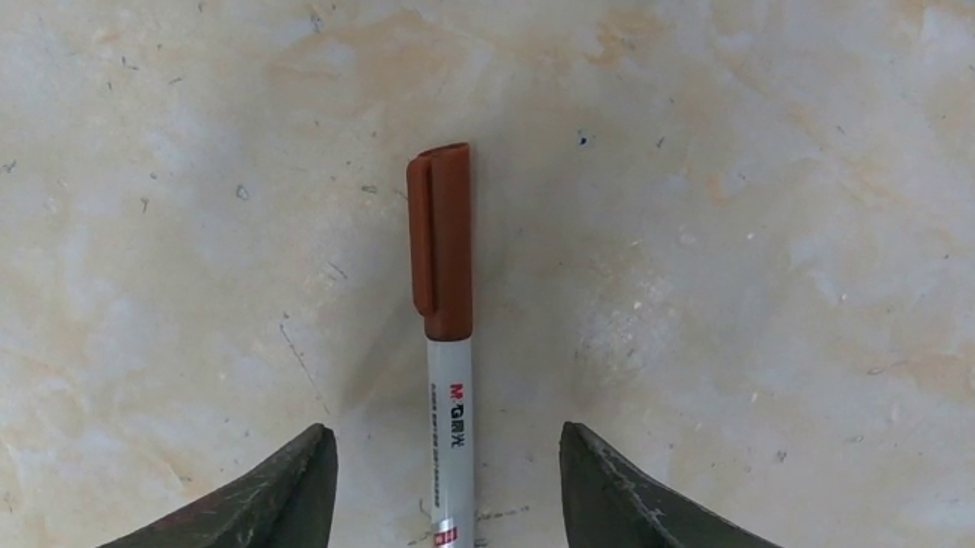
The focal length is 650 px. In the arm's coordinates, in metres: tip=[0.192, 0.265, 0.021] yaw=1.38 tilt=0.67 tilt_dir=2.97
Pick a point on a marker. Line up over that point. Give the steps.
Marker: at (437, 170)
Spot straight below the gripper: (449, 434)
Gap right in the picture ≈ -0.003 m
Gap up in the picture ≈ 0.058 m
Picture right, in the arm's axes = (cos(yaw), sin(yaw)) = (cos(1.38), sin(1.38)) = (0.190, 0.982)
Picture up, in the arm's axes = (-sin(yaw), cos(yaw)) = (-0.982, 0.190)
Move = gap right · picture right + gap up · picture up = -0.003 · (0.190, 0.982) + 0.058 · (-0.982, 0.190) = (-0.058, 0.008) m
Target = tip + move = (0.192, 0.265) + (-0.058, 0.008) = (0.134, 0.273) m
Length of the move = √((-0.058)² + 0.008²) = 0.059 m
Already lined up (within 0.02 m)? 0.059 ≥ 0.02, so no
